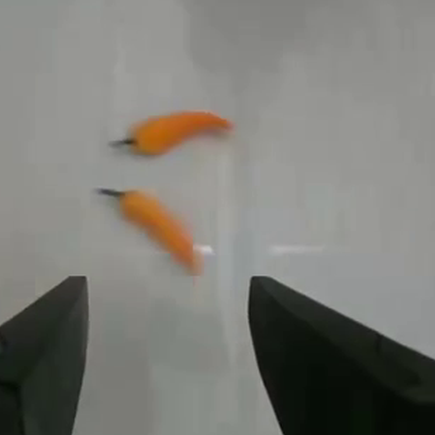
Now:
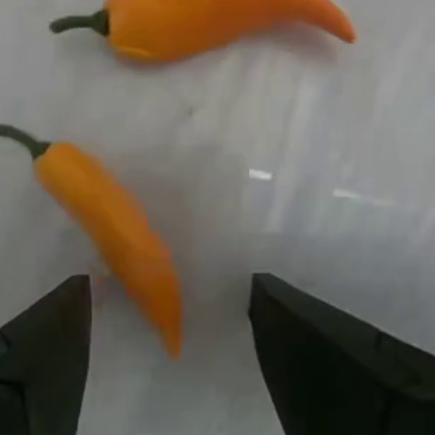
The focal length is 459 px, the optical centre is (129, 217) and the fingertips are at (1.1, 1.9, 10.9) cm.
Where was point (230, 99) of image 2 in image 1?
[187, 168]
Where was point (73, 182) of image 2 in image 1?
[141, 207]
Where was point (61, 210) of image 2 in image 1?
[132, 229]
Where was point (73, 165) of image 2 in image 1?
[141, 201]
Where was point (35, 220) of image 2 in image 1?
[115, 240]
